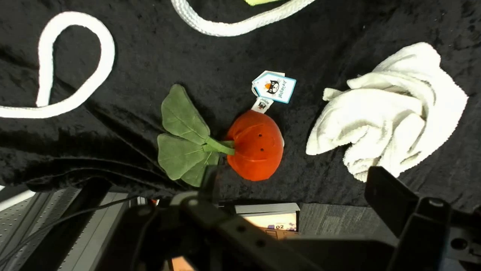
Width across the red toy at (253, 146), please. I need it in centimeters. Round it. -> Somewhere near 8 cm.
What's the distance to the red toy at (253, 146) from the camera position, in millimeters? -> Around 316 mm.
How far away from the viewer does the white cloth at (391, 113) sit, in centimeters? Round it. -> The white cloth at (391, 113) sits about 32 cm away.
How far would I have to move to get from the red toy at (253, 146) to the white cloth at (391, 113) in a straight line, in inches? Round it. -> Roughly 6 in in a straight line.
